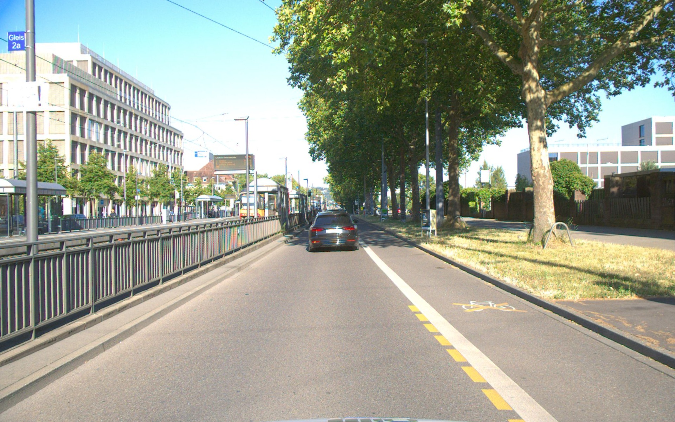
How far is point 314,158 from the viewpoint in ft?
146

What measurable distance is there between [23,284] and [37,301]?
0.35m

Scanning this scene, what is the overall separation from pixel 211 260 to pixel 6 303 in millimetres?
8795

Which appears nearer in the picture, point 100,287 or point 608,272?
point 100,287

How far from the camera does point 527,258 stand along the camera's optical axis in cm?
1472

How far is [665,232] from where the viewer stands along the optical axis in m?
23.3

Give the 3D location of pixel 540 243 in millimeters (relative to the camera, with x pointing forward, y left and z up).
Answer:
(17608, -6126, -1067)

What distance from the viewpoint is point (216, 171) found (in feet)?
77.6

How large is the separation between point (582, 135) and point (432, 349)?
28626 mm

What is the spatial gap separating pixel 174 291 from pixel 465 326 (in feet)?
17.5

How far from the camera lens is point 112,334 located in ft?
21.3

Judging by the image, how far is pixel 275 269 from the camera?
1499cm

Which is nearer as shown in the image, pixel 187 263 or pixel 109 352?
pixel 109 352

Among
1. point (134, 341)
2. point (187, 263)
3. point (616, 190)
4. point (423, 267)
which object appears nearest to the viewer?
point (134, 341)

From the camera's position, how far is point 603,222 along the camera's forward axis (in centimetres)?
3186

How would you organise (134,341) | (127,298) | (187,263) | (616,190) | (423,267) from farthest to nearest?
(616,190), (423,267), (187,263), (127,298), (134,341)

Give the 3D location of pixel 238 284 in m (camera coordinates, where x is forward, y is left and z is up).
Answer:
(11.92, 2.20, -1.54)

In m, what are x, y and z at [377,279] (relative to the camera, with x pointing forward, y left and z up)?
(12.66, -0.77, -1.51)

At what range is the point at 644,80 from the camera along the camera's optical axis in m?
22.5

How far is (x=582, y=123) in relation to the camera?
31621 millimetres

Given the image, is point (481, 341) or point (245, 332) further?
point (245, 332)

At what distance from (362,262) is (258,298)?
692 cm

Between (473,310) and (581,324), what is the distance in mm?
1561
